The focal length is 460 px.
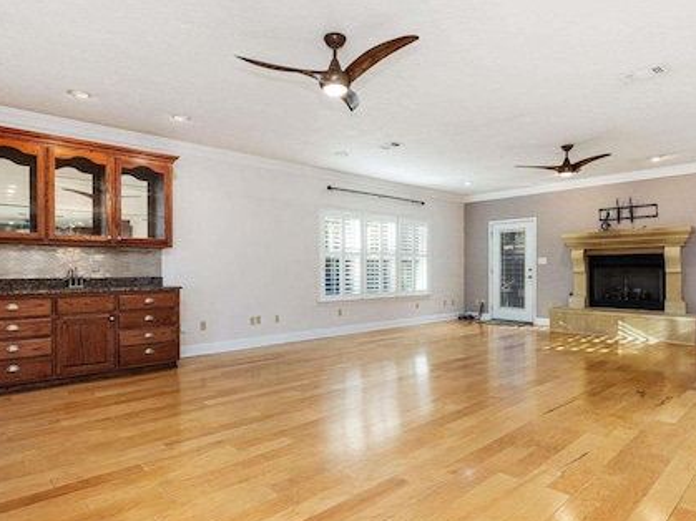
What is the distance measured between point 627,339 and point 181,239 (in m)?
6.54

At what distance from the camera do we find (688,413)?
3203 mm

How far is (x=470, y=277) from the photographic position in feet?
32.2

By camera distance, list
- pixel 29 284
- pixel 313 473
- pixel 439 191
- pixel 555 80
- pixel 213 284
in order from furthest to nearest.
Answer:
pixel 439 191, pixel 213 284, pixel 29 284, pixel 555 80, pixel 313 473

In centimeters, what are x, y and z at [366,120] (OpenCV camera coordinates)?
(21, -147, 502)

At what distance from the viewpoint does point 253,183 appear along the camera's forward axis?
22.0 ft

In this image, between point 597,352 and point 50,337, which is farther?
point 597,352

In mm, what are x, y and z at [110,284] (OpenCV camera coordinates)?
(-2663, 295, 5295)

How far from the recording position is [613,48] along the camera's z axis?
11.2ft

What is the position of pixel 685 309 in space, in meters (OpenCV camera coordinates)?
(5.12, 0.76, 6.71)

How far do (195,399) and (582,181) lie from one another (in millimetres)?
7236

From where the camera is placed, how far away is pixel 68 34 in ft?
11.0

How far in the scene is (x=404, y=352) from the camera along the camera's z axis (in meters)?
5.89

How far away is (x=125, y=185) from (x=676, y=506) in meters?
5.51

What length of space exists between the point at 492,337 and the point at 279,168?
4154 mm

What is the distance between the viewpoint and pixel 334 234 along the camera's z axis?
7.68 meters

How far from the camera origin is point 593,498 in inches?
79.2

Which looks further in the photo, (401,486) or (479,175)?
(479,175)

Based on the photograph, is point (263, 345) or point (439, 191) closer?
point (263, 345)

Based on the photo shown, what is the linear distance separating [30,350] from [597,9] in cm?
517

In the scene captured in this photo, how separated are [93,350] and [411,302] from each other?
18.7ft

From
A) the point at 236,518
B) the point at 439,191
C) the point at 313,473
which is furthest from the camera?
the point at 439,191

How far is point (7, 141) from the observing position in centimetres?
457
